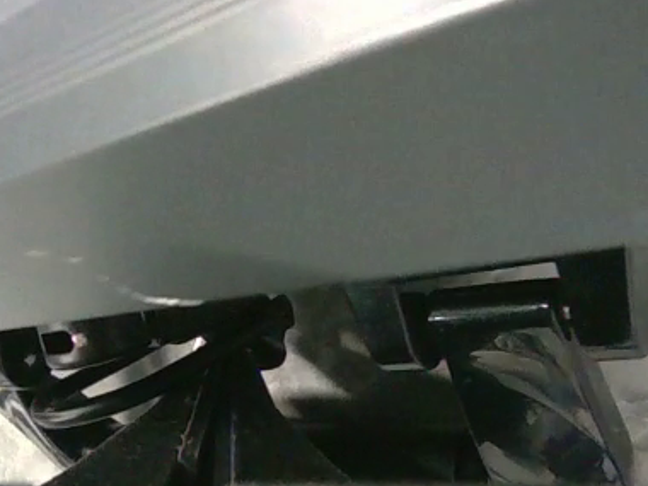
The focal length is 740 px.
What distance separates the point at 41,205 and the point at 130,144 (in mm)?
12

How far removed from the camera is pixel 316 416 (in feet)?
0.521

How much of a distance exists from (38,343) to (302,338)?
0.186 feet

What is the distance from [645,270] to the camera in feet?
0.296

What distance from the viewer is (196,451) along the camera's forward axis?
0.089m

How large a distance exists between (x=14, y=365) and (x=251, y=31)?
0.133 meters

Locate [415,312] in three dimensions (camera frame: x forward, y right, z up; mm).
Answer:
(98, 12, -9)

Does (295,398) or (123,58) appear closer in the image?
(123,58)

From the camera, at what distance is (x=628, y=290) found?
87 millimetres

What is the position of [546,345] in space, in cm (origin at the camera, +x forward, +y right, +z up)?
(9.4, 2.7, -1.3)

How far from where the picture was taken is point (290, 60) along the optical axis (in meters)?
0.035

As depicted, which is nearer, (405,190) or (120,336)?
(405,190)

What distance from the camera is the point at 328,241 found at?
0.044 meters

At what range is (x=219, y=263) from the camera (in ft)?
0.161

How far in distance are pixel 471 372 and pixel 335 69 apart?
0.074 m

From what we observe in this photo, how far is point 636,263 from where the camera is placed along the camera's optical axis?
0.088 metres

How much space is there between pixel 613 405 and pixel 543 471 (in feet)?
0.045

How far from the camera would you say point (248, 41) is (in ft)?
0.119

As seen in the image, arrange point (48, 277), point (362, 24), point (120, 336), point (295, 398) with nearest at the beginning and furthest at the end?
point (362, 24) < point (48, 277) < point (120, 336) < point (295, 398)

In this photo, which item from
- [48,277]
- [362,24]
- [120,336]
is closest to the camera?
[362,24]

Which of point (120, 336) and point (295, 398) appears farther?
point (295, 398)

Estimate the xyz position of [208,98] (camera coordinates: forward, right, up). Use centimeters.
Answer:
(3.8, -0.6, 0.8)

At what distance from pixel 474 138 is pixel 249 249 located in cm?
1.7
